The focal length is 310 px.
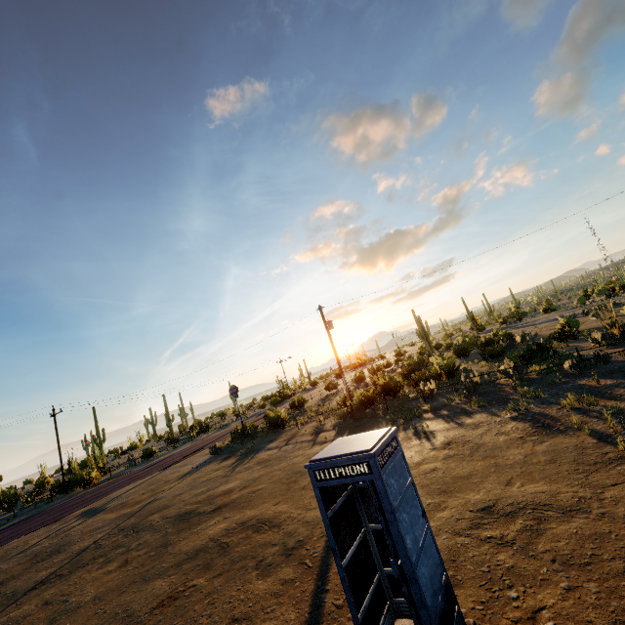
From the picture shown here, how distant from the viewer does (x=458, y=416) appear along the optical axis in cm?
1392

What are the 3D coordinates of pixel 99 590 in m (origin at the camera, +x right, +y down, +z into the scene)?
(-5.96, 7.76, 8.73)

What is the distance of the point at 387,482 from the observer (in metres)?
3.75

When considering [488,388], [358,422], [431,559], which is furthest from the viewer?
[358,422]

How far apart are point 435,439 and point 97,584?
38.2 feet

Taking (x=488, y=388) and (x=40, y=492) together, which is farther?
(x=40, y=492)

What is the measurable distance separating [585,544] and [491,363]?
21199 millimetres

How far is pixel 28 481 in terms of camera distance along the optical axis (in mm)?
70938

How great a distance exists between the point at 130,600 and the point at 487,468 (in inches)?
379

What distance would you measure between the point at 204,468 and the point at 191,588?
14.2m

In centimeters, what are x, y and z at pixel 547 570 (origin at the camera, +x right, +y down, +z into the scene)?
(349, 384, 464)

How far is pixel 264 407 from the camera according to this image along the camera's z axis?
54469 mm

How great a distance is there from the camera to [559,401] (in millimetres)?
11570

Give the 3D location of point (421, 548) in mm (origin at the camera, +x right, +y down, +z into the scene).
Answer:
(1328, 2877, 3812)

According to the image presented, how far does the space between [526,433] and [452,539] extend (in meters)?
5.53

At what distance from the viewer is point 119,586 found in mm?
8570

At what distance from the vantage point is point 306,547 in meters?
7.40

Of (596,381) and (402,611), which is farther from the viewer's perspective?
(596,381)

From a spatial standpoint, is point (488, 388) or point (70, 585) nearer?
point (70, 585)

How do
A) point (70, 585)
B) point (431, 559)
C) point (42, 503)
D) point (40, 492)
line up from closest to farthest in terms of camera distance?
point (431, 559) → point (70, 585) → point (42, 503) → point (40, 492)

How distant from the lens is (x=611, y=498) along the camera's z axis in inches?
224

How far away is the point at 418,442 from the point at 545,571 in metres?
7.58

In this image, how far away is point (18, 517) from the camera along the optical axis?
2562 cm
